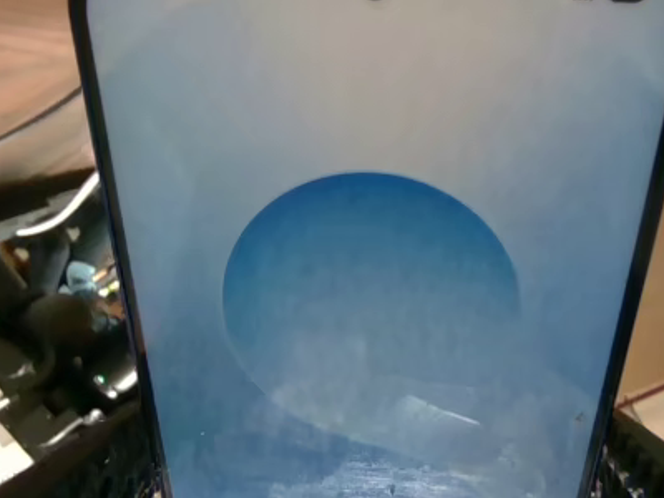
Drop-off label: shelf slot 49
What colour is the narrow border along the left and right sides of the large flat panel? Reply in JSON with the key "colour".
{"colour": "black"}
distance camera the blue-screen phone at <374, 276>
The depth is 7.6 centimeters.
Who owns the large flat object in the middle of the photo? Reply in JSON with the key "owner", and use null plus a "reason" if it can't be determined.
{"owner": null, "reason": "The photo doesn't show who owns it."}
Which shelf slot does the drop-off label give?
Shelf slot 49
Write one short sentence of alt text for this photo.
A pale panel with a big blue round shape fills the view, with blurry clutter to its left.
